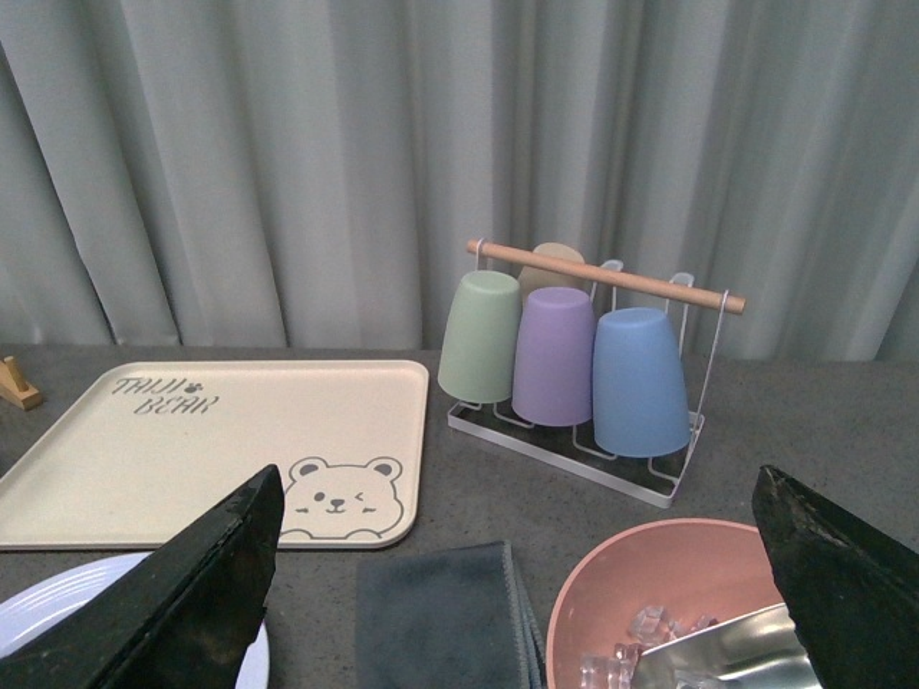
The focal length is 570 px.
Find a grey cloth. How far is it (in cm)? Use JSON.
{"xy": [438, 625], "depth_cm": 38.8}
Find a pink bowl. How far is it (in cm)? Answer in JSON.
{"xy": [675, 605], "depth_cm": 36.3}
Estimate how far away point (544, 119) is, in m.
0.625
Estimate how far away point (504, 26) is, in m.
0.555
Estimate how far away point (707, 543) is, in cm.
35.1
